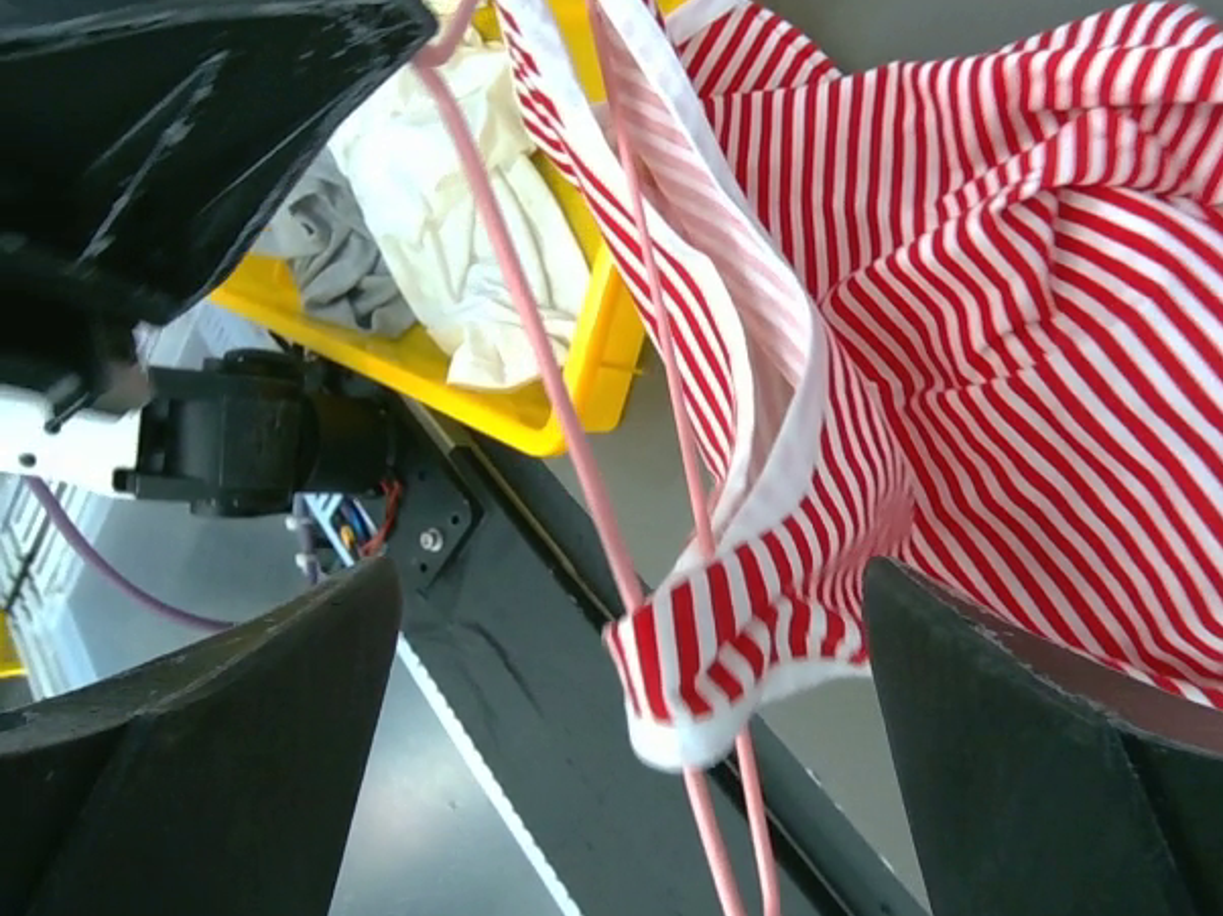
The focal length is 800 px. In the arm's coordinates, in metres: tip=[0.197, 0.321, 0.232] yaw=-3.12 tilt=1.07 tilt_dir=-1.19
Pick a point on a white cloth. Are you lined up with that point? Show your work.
White cloth: at (395, 153)
Where the gripper would land, going straight down: (732, 567)
Error right in the picture: about -0.262 m
Error up in the picture: about 0.219 m
Picture right, in the arm's axes = (cos(yaw), sin(yaw)) = (cos(-3.12), sin(-3.12)) = (-1.000, -0.022)
Picture up, in the arm's axes = (-sin(yaw), cos(yaw)) = (0.022, -1.000)
Move = error right * picture right + error up * picture up = -0.262 * (-1.000, -0.022) + 0.219 * (0.022, -1.000) = (0.267, -0.213) m
Goal = tip + move = (0.197, 0.321) + (0.267, -0.213) = (0.464, 0.108) m
Length of the move = sqrt(0.267^2 + (-0.213)^2) = 0.342 m
Lined up (within 0.02 m)? 0.342 >= 0.02, so no
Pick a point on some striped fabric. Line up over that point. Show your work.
Striped fabric: at (982, 295)
Where the gripper would land, going straight down: (732, 567)
Error right in the picture: about 0.037 m
Error up in the picture: about 0.090 m
Picture right, in the arm's axes = (cos(yaw), sin(yaw)) = (cos(-3.12), sin(-3.12)) = (-1.000, -0.022)
Picture up, in the arm's axes = (-sin(yaw), cos(yaw)) = (0.022, -1.000)
Move = error right * picture right + error up * picture up = 0.037 * (-1.000, -0.022) + 0.090 * (0.022, -1.000) = (-0.035, -0.091) m
Goal = tip + move = (0.197, 0.321) + (-0.035, -0.091) = (0.162, 0.230) m
Length of the move = sqrt((-0.035)^2 + (-0.091)^2) = 0.097 m
Lined up already (within 0.02 m)? 0.097 >= 0.02, so no
